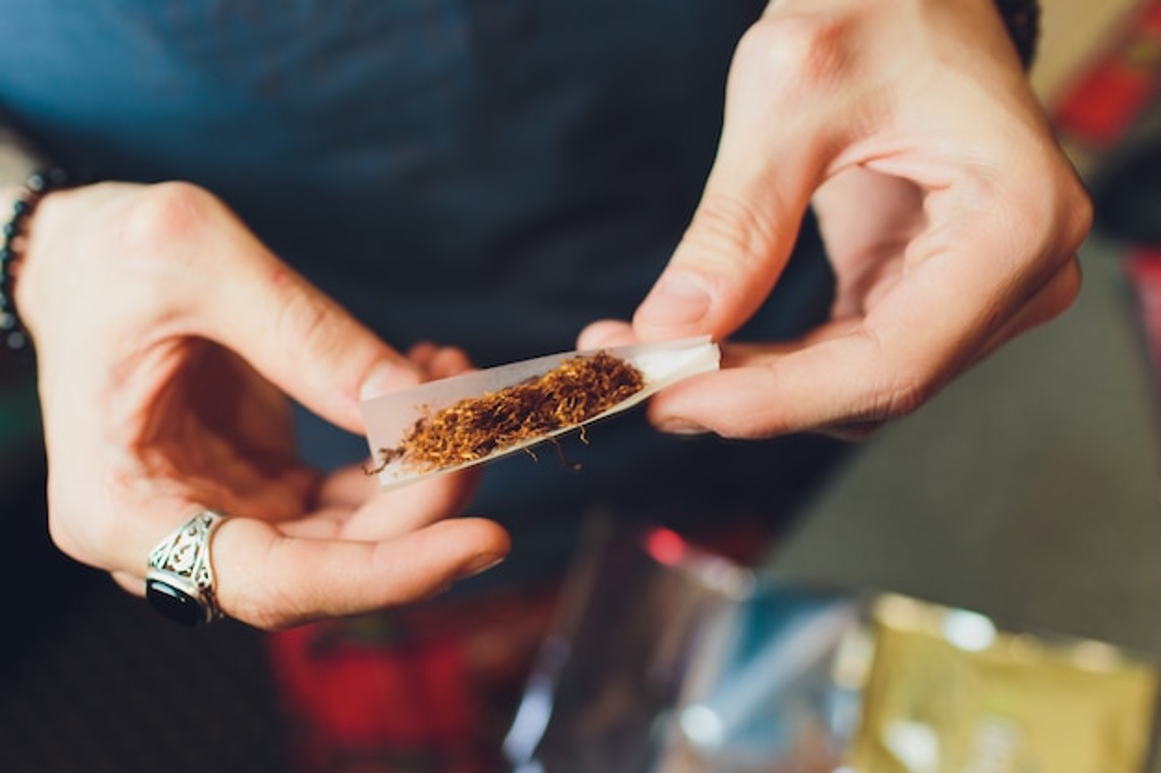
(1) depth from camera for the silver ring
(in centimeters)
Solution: 24.1 cm
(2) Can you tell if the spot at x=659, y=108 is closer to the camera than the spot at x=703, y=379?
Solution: nope
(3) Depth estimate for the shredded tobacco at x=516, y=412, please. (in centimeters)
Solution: 23.9 cm
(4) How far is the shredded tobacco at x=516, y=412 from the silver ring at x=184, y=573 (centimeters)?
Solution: 7.2 cm
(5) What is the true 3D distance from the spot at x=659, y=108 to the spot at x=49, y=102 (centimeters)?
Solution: 15.4 cm
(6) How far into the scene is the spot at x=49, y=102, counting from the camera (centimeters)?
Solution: 30.0 cm
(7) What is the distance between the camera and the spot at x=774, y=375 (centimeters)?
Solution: 23.5 cm
